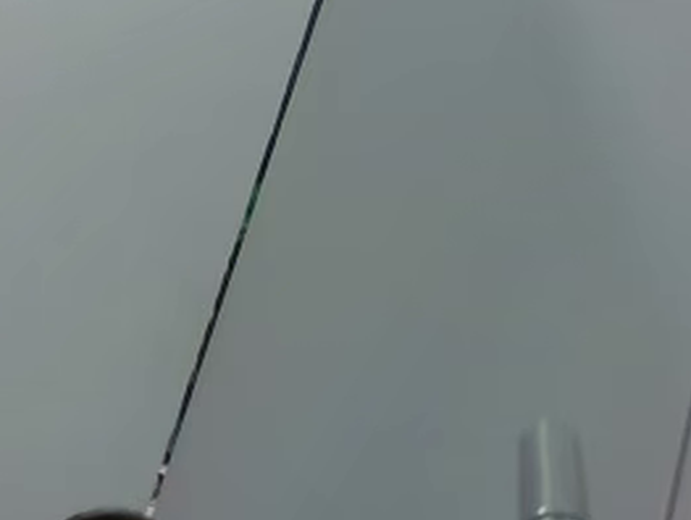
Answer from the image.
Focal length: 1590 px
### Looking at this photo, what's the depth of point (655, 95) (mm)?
It's 753 mm away.

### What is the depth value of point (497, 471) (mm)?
Roughly 725 mm from the viewpoint.

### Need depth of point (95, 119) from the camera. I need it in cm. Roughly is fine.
Somewhere near 98 cm.

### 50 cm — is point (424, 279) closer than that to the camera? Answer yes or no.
no

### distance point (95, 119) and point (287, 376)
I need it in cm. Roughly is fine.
Roughly 21 cm.

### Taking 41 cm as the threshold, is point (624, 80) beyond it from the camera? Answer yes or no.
yes

